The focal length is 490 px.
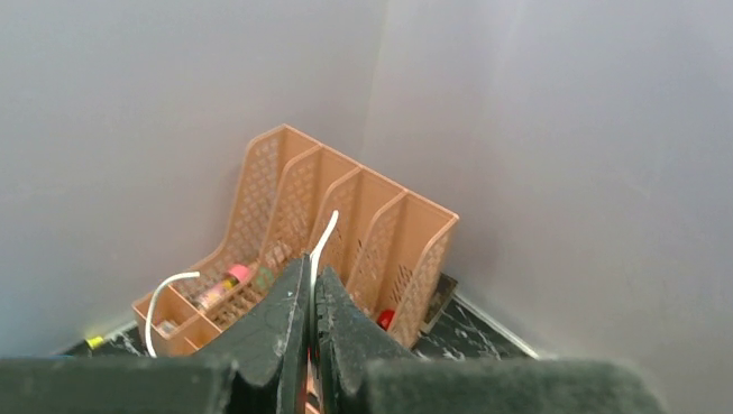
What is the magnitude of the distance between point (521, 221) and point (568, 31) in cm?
29.9

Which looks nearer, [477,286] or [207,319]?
[207,319]

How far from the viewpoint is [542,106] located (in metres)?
0.723

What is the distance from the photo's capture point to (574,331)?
82.9 centimetres

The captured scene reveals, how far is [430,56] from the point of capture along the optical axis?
2.713 feet

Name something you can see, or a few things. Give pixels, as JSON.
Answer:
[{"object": "white cable", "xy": [328, 229]}]

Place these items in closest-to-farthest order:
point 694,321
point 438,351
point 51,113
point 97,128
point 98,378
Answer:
point 98,378 → point 51,113 → point 97,128 → point 694,321 → point 438,351

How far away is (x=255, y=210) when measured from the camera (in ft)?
2.674

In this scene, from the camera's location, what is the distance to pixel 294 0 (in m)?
0.718

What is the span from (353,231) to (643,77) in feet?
1.461

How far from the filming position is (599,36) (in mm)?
639

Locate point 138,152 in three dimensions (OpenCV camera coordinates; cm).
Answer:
(-31.8, -7.7, 64.9)

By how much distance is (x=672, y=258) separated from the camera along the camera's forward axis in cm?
67.7

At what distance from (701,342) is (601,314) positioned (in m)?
0.127

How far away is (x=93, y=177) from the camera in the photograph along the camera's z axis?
0.617 m

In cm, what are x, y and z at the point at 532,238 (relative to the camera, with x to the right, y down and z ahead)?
(26.8, 5.1, 81.6)

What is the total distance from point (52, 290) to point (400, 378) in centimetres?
77.4

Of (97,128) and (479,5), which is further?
(479,5)
